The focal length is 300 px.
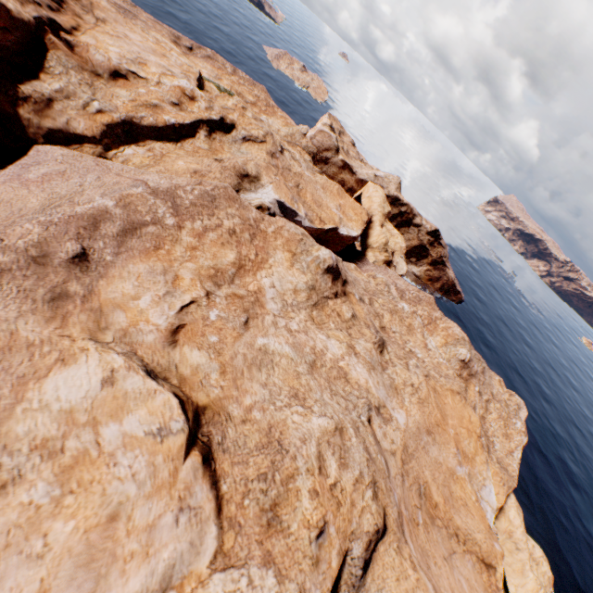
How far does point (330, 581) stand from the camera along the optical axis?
1280 centimetres

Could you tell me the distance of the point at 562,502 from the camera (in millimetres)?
49250

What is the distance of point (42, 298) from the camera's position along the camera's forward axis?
13492 mm

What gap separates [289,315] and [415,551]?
16211mm

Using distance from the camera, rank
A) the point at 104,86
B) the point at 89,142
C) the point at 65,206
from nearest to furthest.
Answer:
the point at 65,206
the point at 89,142
the point at 104,86

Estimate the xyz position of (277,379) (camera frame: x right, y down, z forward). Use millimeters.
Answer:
(-1203, 5253, 18781)

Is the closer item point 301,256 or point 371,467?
point 371,467

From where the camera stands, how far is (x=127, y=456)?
11789mm

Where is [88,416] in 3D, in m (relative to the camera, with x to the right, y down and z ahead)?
(-8.23, 4.75, 11.73)

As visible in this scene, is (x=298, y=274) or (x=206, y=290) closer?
(x=206, y=290)

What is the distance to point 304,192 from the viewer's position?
137 feet

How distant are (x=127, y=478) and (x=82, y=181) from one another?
19.1 meters

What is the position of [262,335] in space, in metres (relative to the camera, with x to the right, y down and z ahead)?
(-2.37, 2.76, 20.77)

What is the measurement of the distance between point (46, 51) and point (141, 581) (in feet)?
120

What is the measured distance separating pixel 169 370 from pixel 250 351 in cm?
527

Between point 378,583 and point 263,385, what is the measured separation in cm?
1123

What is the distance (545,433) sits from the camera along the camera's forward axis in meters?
60.2

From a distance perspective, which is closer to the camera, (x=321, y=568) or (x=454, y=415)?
(x=321, y=568)

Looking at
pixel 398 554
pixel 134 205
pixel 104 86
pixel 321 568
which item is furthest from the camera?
pixel 104 86

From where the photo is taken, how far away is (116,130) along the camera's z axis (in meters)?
25.9

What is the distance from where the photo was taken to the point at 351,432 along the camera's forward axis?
57.5 ft

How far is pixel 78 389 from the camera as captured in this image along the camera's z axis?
12.1 m

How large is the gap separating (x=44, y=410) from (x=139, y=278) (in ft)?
27.2
